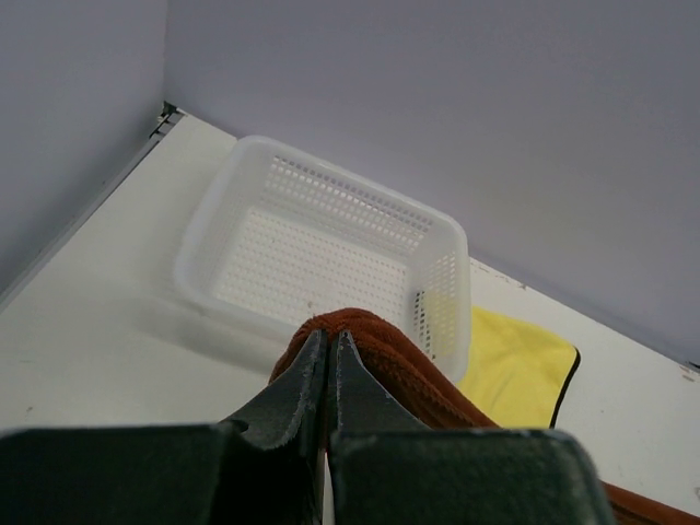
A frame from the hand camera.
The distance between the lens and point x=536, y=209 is 26.7 in.
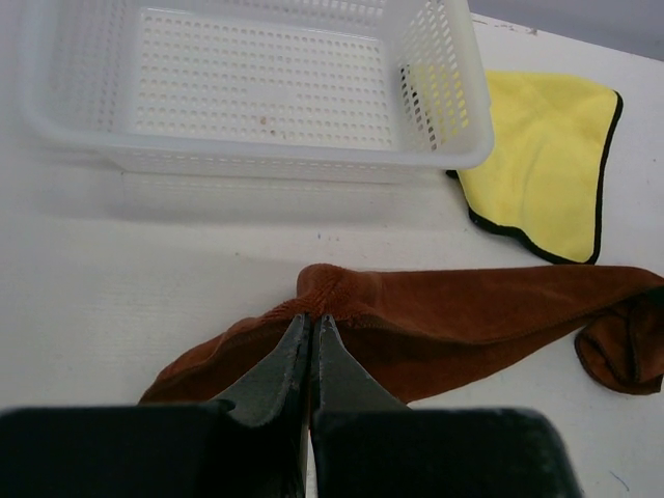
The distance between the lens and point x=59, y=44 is 11.2 in.
